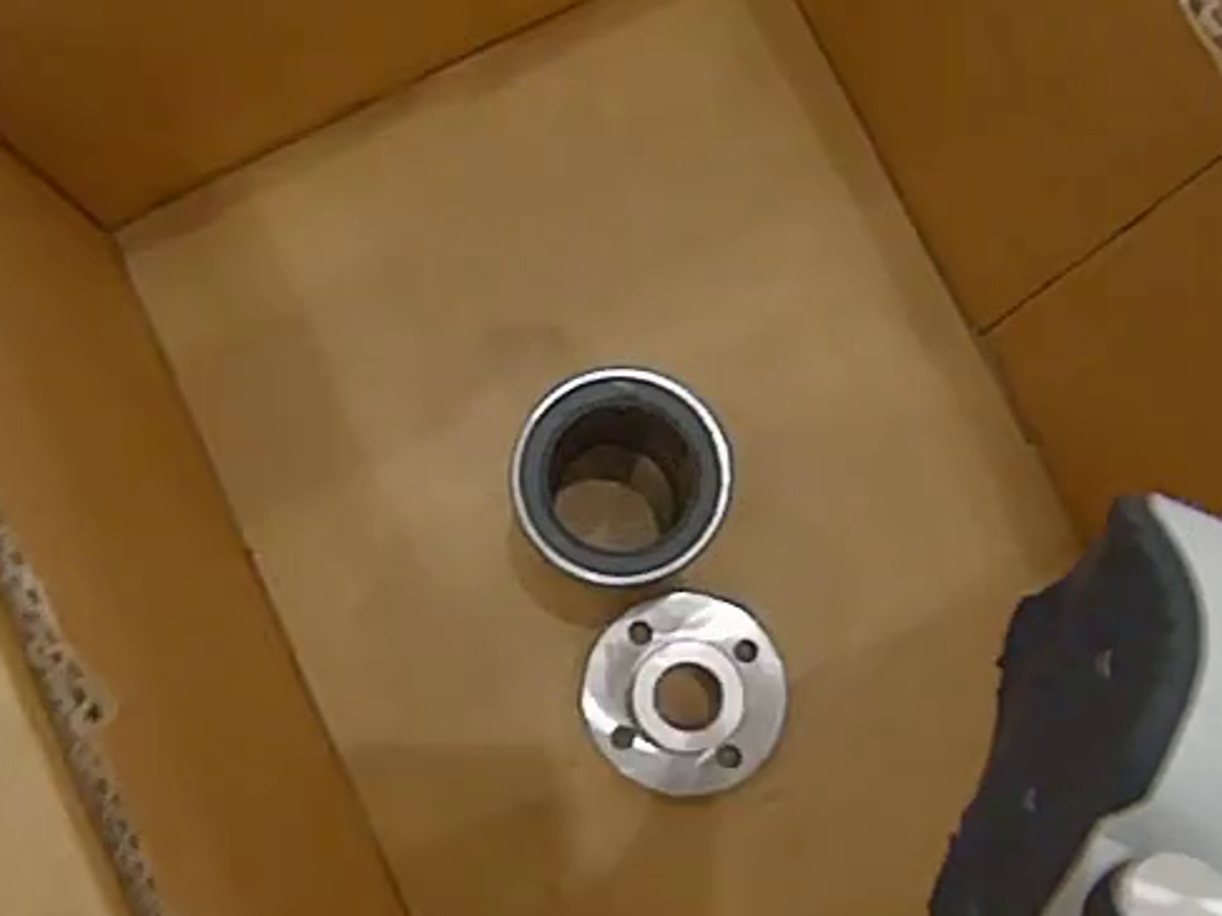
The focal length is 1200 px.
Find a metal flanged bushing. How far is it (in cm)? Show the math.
Location: (683, 691)
Edge pixels: (633, 609), (738, 784)
Span in the image = √((738 - 633)² + (784 - 609)²) = 204 px
Real span ≈ 5.7 cm
Distance = focal length × real span / span in the image = 1200 × 5.7 / 204 = 33.5 cm
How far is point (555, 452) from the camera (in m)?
0.293
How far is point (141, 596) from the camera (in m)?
0.256
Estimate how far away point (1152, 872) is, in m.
0.077
